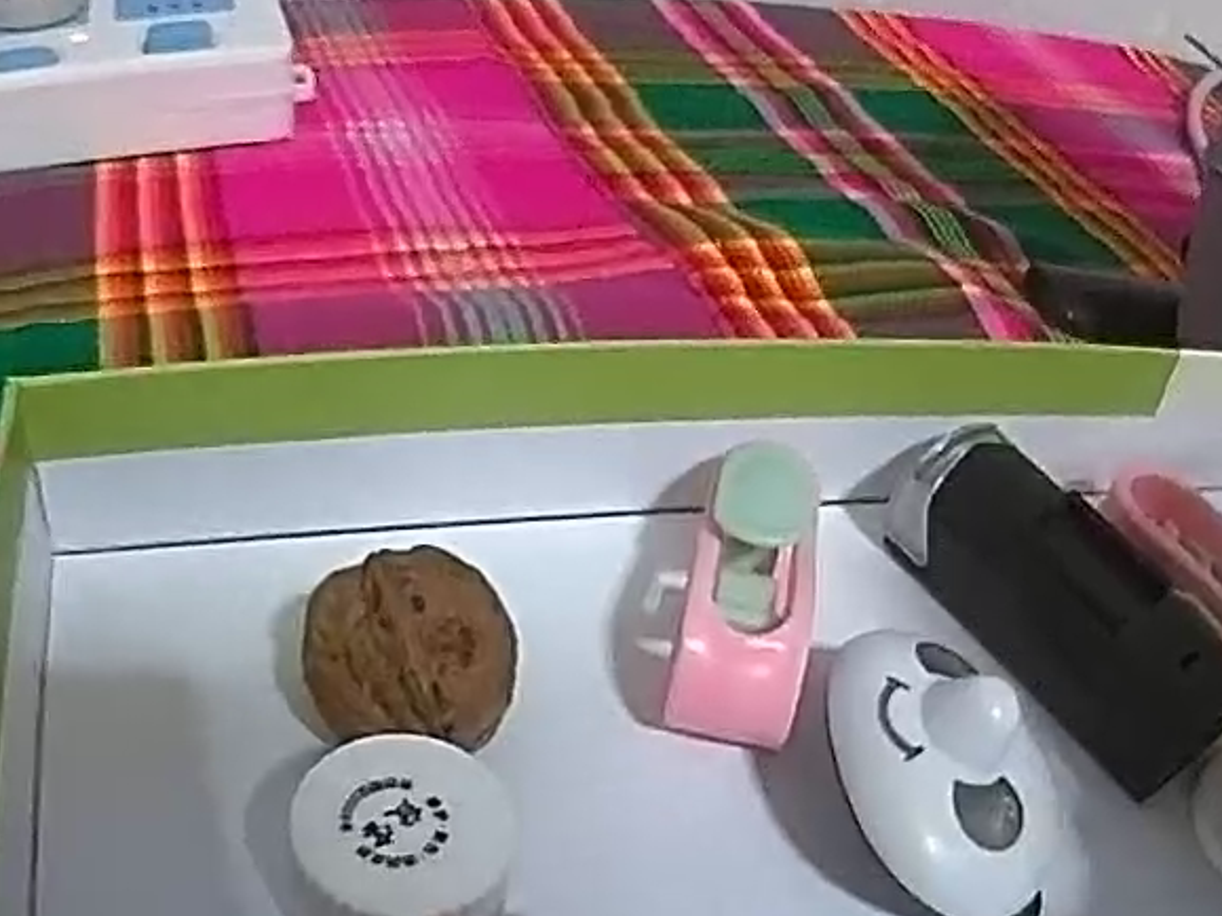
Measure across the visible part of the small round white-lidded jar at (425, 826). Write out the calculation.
Real size ≈ 2.7 cm
Edges: (293, 855), (514, 808)
Apparent size = √((514 − 293)² + (855 − 808)²) = 226 px
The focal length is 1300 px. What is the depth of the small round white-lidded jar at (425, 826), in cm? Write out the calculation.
Depth = focal length × real size ÷ apparent size = 1300 × 2.7 ÷ 226 = 15.5 cm
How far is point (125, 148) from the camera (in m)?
0.308
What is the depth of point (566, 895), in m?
0.166
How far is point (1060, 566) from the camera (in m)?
0.187
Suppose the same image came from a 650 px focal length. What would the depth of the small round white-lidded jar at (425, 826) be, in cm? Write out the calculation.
Depth = focal length × real size ÷ apparent size = 650 × 2.7 ÷ 226 = 7.8 cm
